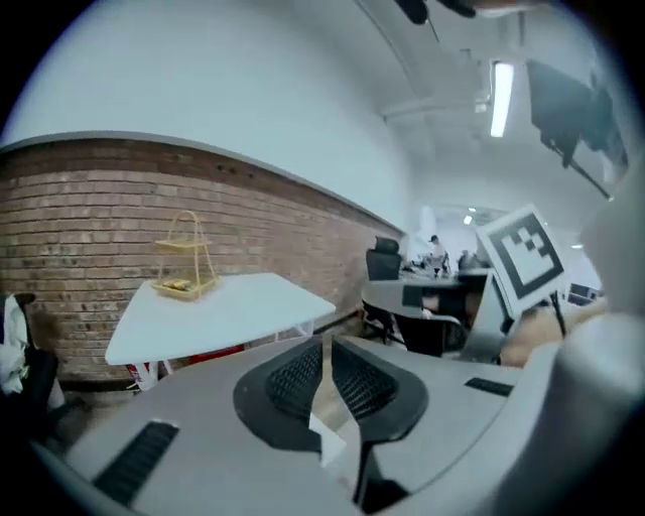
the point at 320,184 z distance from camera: 1.085 m
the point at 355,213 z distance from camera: 1.667 m
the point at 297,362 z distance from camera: 0.081 m
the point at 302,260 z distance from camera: 1.265 m
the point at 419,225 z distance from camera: 2.755 m
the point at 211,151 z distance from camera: 0.584 m
